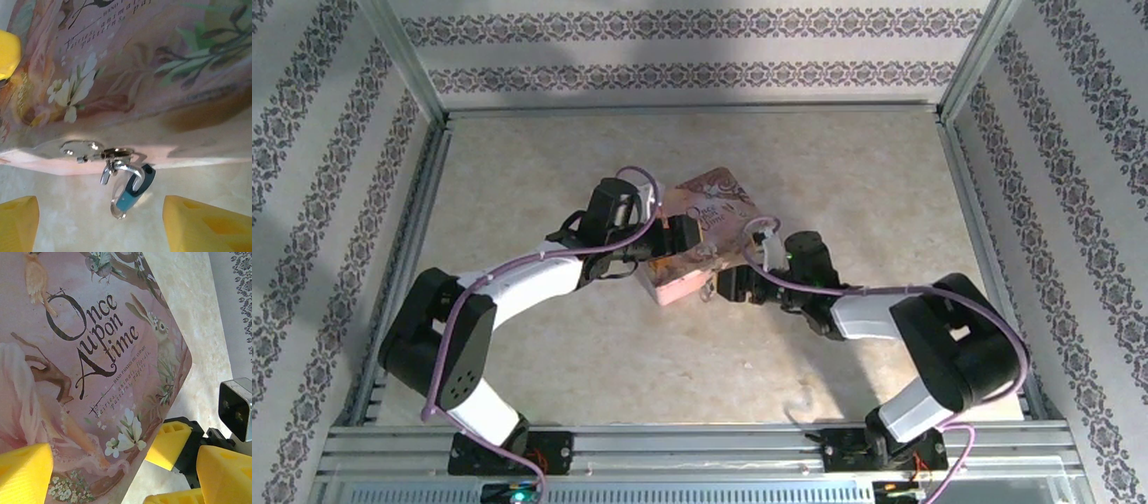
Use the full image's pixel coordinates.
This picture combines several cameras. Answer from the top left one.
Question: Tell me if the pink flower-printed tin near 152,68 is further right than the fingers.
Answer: yes

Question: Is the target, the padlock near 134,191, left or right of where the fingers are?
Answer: right

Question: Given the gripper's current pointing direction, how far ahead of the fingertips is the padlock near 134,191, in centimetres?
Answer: 1.8

